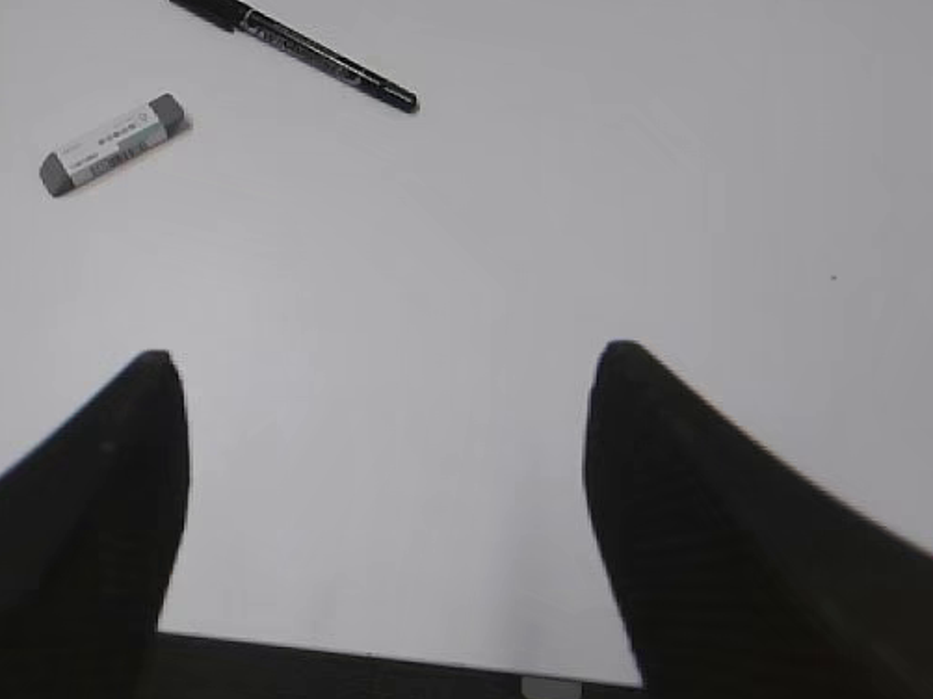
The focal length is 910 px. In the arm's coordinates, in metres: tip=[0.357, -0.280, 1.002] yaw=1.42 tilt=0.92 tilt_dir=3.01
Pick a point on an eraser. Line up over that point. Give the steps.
Eraser: pixel (114, 144)
Spot straight below the gripper: (404, 606)
Gap right in the image ≈ -0.118 m
Gap up in the image ≈ 0.182 m
Image right, in the arm's axes = (cos(yaw), sin(yaw)) = (cos(1.42), sin(1.42)) = (0.150, 0.989)
Image up, in the arm's axes = (-sin(yaw), cos(yaw)) = (-0.989, 0.150)
Move = gap right · image right + gap up · image up = -0.118 · (0.150, 0.989) + 0.182 · (-0.989, 0.150) = (-0.198, -0.089) m
New position = tip + move = (0.357, -0.280) + (-0.198, -0.089) = (0.159, -0.369) m
Distance to move = √((-0.198)² + (-0.089)²) = 0.217 m
Lined up to begin with (within 0.02 m)? 0.217 ≥ 0.02, so no
